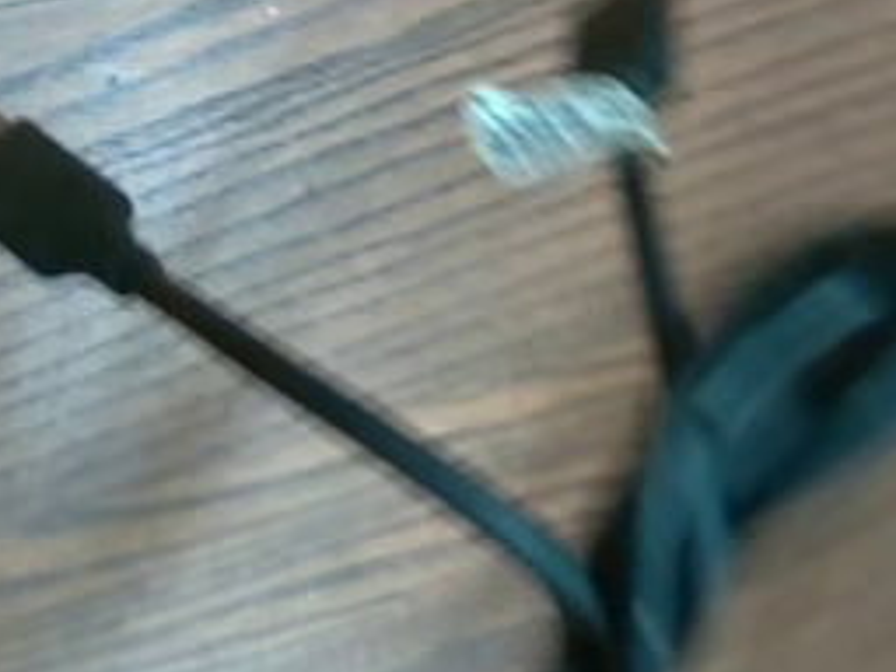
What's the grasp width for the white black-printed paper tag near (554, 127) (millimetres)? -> ~25 millimetres
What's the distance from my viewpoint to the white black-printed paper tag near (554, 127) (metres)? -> ~0.327 metres
